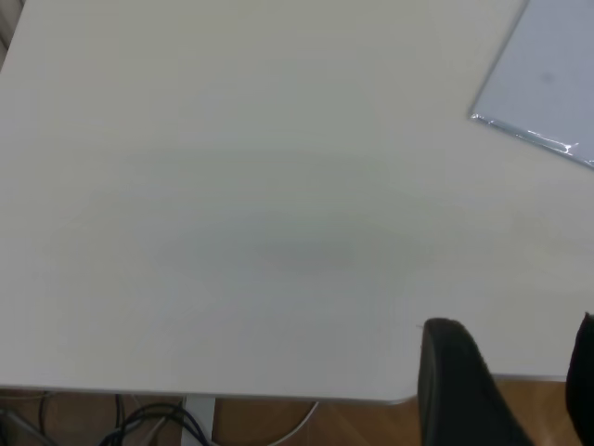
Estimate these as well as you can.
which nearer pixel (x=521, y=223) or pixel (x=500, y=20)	Pixel (x=521, y=223)
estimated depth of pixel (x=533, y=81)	59 cm
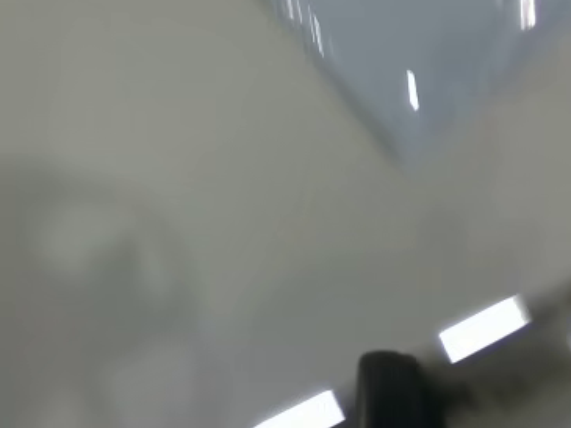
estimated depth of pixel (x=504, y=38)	58 cm
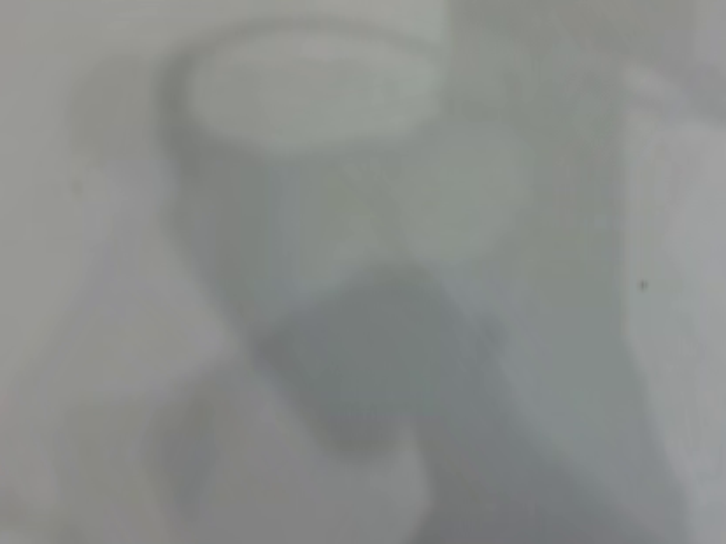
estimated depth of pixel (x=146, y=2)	30 cm
